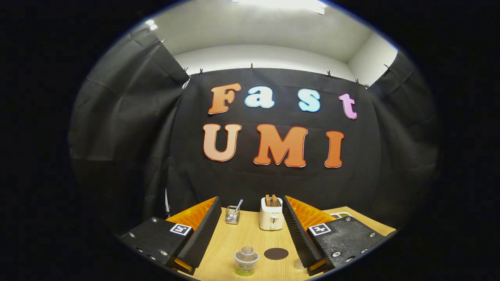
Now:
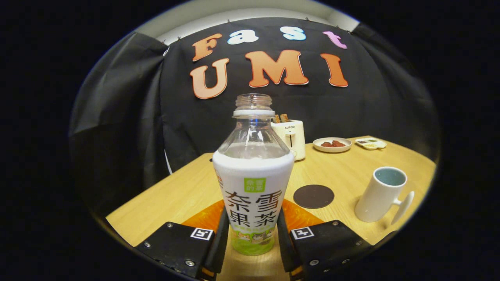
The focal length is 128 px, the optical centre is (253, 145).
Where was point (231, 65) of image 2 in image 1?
[242, 134]
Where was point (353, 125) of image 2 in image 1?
[335, 199]
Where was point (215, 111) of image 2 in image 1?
[218, 172]
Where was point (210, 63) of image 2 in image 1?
[224, 124]
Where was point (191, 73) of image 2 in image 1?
[204, 127]
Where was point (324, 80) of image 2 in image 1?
[320, 162]
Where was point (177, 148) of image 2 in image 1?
[177, 191]
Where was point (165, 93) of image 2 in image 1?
[177, 137]
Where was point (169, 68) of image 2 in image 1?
[185, 109]
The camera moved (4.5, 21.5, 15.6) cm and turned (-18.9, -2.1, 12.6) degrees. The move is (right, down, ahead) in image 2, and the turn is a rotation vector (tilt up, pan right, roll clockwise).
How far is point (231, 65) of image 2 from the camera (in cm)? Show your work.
In image 1: (242, 134)
Lens distortion: too large to triangulate
Estimated depth ≈ 62.9 cm
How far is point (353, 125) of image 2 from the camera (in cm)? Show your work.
In image 1: (335, 199)
Lens distortion: too large to triangulate
Estimated depth ≈ 64.0 cm
